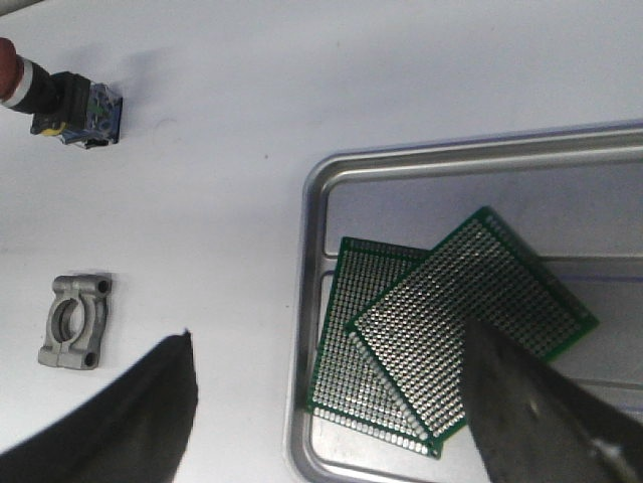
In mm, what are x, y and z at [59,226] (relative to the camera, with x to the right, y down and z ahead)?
(-161, -2, 300)

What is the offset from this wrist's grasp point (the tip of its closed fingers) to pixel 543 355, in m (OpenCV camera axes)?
(0.076, 0.012, 0.057)

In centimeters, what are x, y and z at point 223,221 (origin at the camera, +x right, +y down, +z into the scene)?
(-5.1, -0.5, 24.8)

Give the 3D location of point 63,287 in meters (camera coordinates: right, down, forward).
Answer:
(-0.146, 0.031, 0.278)

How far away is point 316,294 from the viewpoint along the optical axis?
0.218m

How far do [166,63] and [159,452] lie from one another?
9.59 inches

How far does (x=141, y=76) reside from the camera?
0.964ft

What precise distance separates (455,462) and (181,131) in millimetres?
209

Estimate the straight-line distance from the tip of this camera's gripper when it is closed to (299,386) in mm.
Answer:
104

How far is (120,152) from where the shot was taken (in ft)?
0.950

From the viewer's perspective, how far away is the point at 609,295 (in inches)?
6.66

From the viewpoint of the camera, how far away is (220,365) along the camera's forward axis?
0.233 meters

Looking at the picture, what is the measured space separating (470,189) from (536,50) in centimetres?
5.9

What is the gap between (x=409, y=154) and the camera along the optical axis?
0.206 meters

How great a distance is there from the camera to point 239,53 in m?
0.262

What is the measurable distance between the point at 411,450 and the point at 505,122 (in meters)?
0.131

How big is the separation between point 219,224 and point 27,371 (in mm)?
152

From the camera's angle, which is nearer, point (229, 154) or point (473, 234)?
point (473, 234)

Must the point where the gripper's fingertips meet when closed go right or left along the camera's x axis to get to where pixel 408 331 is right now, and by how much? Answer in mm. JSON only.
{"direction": "right", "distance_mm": 32}

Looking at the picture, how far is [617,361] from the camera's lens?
0.165 metres

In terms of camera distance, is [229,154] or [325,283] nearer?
[325,283]

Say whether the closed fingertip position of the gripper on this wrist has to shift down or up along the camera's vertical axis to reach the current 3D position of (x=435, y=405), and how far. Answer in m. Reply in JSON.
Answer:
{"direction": "down", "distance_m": 0.034}

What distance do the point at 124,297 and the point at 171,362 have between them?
18.6 centimetres

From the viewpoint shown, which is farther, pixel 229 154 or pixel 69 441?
pixel 229 154

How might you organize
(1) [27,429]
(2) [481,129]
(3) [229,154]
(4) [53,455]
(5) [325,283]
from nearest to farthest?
(4) [53,455] → (2) [481,129] → (5) [325,283] → (3) [229,154] → (1) [27,429]

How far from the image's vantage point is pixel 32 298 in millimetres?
299

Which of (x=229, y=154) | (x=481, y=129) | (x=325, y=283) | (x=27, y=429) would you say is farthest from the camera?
(x=27, y=429)
